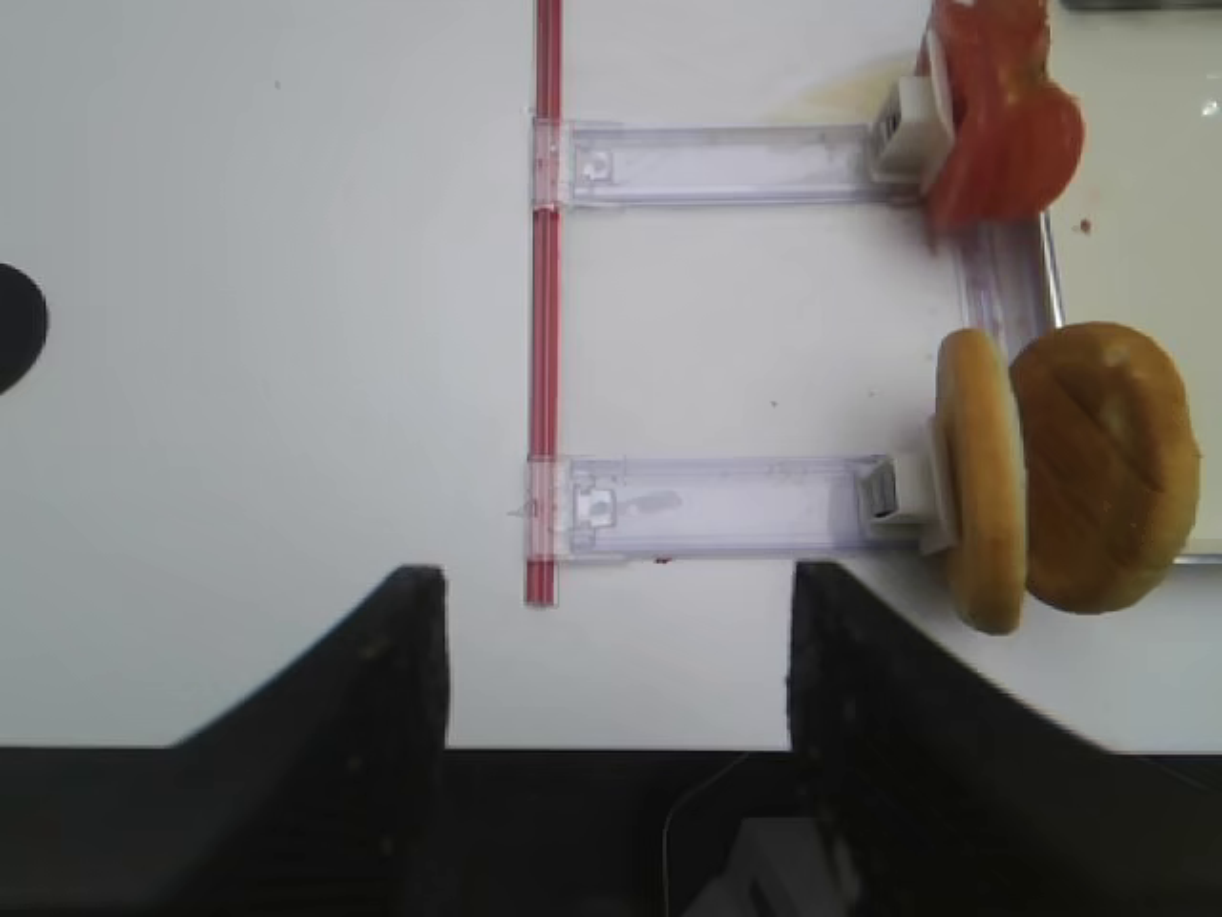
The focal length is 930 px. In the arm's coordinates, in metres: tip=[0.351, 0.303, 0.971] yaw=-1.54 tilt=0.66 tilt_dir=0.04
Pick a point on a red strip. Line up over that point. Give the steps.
Red strip: at (545, 314)
Going straight down, the gripper lands at: (616, 664)
Error right in the image ≈ -0.026 m
Error up in the image ≈ 0.131 m
Image right, in the arm's axes = (cos(yaw), sin(yaw)) = (cos(-1.54), sin(-1.54)) = (0.031, -1.000)
Image up, in the arm's axes = (-sin(yaw), cos(yaw)) = (1.000, 0.031)
Move = error right * image right + error up * image up = -0.026 * (0.031, -1.000) + 0.131 * (1.000, 0.031) = (0.130, 0.030) m
New position = tip + move = (0.351, 0.303) + (0.130, 0.030) = (0.481, 0.333) m
Distance to move = sqrt(0.130^2 + 0.030^2) = 0.133 m
Lined up already (within 0.02 m)? 0.133 >= 0.02, so no
